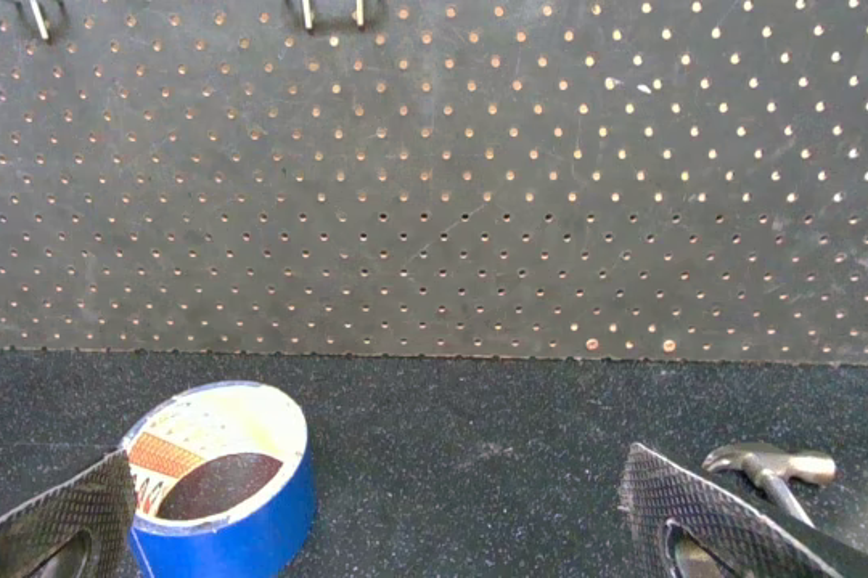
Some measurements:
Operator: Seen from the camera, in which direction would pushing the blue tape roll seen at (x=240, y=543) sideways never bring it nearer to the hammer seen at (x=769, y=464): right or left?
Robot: Left
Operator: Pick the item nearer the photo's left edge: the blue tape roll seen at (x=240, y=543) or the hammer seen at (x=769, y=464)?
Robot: The blue tape roll
